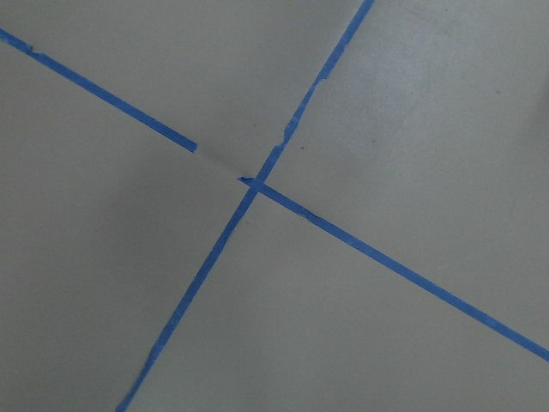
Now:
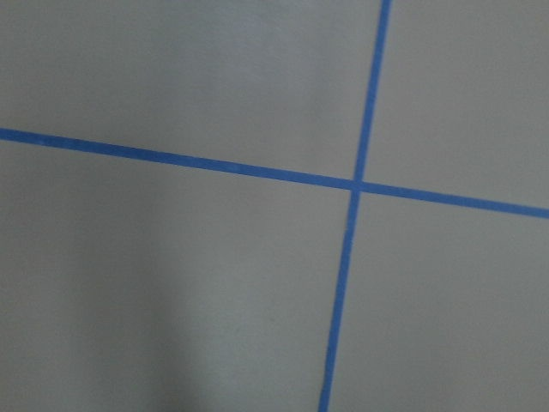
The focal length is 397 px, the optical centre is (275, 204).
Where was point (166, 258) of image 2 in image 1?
[408, 378]
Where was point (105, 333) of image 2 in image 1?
out of view
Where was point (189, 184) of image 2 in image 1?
[450, 322]
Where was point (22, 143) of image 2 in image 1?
[337, 238]
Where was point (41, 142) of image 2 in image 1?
[351, 243]
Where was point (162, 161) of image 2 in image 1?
[437, 296]
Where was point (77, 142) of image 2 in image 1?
[379, 254]
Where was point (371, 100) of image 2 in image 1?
out of view
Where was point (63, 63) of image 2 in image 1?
[393, 188]
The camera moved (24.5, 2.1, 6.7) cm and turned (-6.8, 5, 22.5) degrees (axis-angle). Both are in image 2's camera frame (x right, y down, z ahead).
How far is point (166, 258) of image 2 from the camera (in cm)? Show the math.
Same point in image 1: (408, 378)
Lens distortion: small
With the camera's turn undone = (408, 378) rotated by (6.8, -5, -22.5) degrees = (411, 269)
Parallax in x = 411 - 166 = 245 px
Pixels from centre = 411 - 275 = 136 px
Depth = (focal length × move right - pixels from centre × move ahead) / parallax = (397 × 24.5 - 136 × 6.7) / 245 = (9726.5 - 911.2) / 245 = 8815.3 / 245 = 36.0 cm
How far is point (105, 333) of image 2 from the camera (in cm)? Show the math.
Same point in image 1: out of view, so can't triangulate
Estimated depth ≈ 35.6 cm
